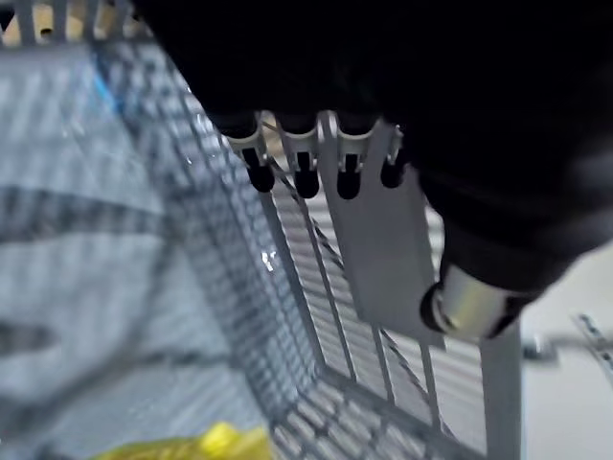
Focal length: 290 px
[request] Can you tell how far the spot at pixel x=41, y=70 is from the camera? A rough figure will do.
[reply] About 7 inches
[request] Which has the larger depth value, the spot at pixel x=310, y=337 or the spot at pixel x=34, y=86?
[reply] The spot at pixel x=310, y=337
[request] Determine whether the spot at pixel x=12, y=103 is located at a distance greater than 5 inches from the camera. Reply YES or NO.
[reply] YES
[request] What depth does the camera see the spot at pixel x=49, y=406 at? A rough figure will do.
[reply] About 8 inches
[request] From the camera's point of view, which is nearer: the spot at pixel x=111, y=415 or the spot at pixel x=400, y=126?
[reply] The spot at pixel x=400, y=126
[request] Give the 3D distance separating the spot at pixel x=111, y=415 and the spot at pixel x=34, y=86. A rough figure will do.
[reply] About 9 inches
